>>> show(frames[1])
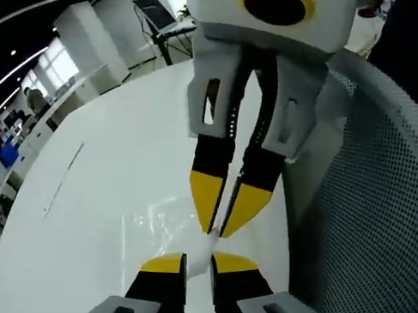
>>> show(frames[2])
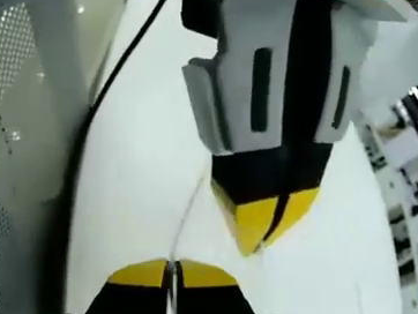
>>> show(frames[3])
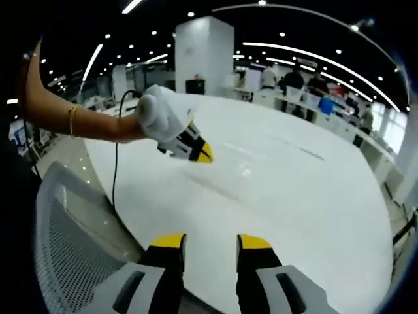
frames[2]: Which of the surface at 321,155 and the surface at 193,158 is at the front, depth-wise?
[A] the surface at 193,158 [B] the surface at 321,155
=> B
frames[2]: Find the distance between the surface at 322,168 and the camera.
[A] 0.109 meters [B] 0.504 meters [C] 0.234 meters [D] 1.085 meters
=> A
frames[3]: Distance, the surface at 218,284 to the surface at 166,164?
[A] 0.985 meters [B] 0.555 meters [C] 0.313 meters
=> C
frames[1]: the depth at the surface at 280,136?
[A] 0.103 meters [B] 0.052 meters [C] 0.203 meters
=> A
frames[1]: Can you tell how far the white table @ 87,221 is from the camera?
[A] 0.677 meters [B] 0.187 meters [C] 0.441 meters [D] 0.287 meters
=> D
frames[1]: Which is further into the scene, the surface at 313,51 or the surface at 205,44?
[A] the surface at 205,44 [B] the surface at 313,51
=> A
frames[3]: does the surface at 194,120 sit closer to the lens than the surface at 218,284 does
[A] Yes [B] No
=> B
